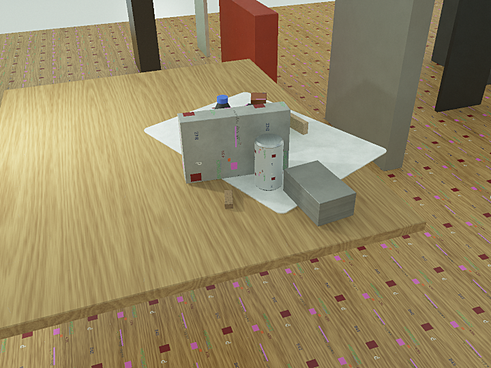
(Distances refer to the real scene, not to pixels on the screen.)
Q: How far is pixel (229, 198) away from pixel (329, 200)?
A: 231 mm
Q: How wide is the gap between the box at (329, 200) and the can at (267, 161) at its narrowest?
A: 11 mm
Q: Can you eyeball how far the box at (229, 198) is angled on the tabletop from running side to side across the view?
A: 87°
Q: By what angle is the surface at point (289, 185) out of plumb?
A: 0°
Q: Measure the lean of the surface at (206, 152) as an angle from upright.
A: 0°
